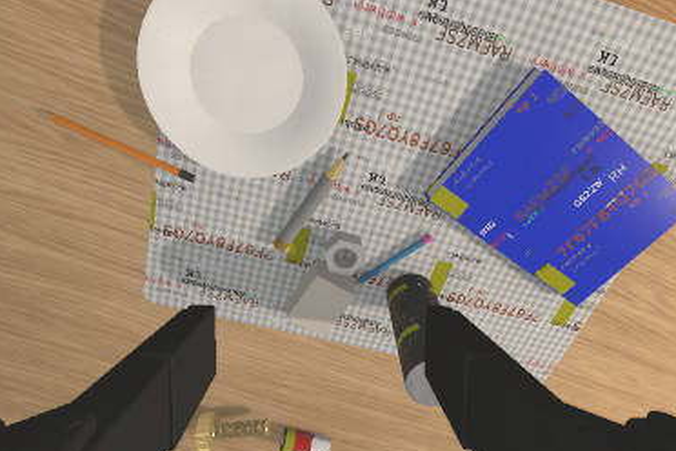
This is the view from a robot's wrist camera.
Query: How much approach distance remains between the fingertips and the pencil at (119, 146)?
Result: 10.4 inches
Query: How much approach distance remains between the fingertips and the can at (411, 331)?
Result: 9.1 inches
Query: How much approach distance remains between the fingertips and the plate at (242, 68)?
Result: 9.5 inches
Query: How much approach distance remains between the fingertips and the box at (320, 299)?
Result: 11.3 inches
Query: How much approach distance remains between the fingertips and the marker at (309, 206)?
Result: 10.8 inches
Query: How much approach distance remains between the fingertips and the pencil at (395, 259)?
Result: 11.8 inches
